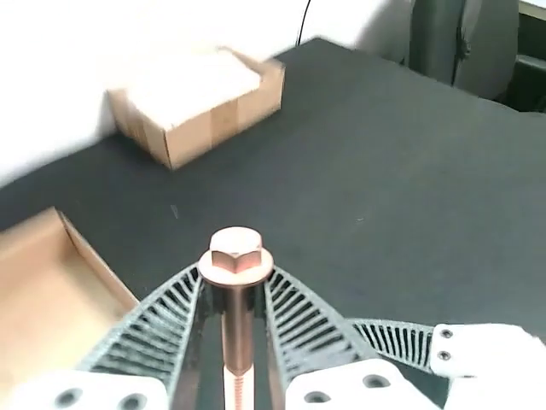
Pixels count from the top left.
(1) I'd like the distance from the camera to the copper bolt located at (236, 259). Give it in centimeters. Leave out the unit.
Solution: 11.0
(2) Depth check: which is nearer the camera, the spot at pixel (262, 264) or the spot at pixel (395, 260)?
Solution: spot at pixel (262, 264)
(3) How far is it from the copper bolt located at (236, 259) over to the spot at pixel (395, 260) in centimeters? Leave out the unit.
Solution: 28.6
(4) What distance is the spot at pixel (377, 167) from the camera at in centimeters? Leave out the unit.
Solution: 46.4
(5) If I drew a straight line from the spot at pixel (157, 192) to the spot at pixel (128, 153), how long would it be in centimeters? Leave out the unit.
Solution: 7.5
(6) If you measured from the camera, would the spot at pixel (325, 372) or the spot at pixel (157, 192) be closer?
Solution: spot at pixel (325, 372)
